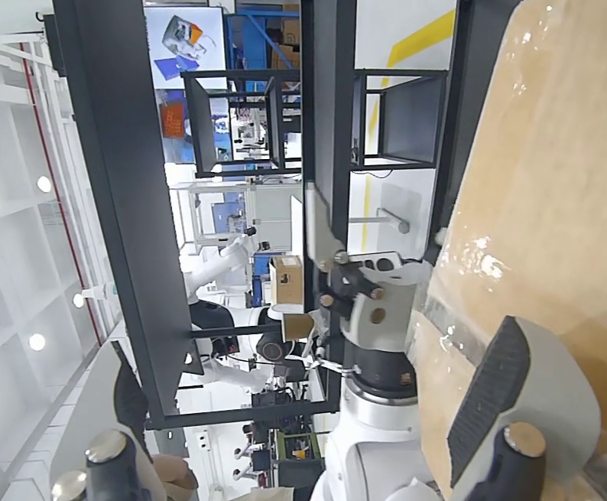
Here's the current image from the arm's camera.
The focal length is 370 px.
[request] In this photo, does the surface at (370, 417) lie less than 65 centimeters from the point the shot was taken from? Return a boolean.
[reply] true
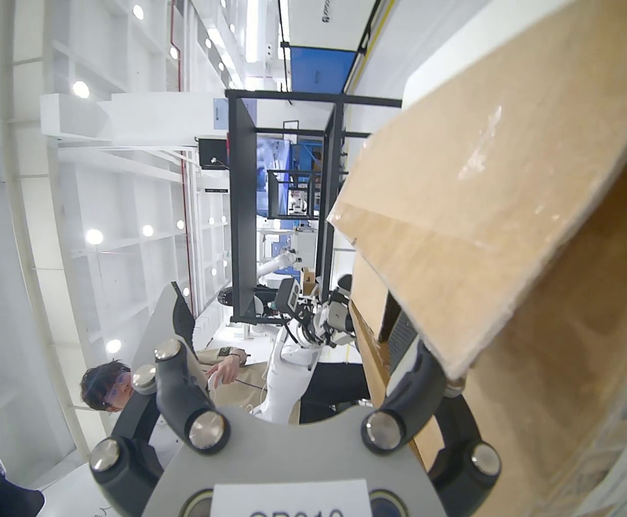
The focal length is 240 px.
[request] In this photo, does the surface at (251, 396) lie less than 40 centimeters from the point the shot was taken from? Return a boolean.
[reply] false
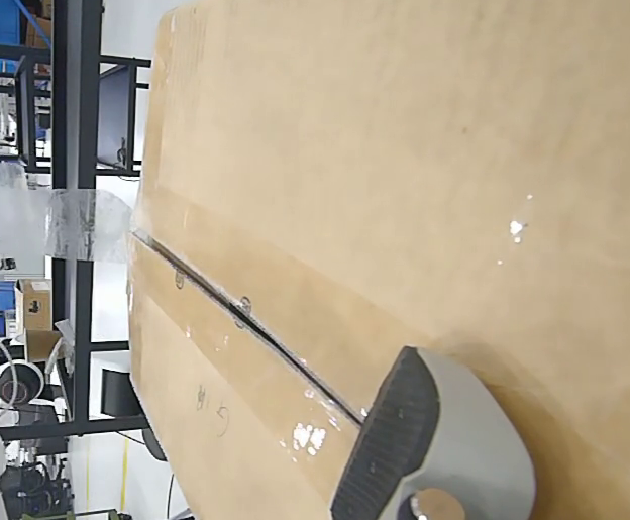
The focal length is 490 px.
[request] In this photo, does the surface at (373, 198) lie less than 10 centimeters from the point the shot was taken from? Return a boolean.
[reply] false
